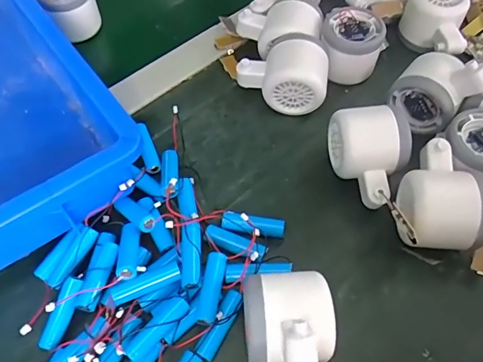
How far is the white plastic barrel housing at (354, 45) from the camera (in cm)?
42.2
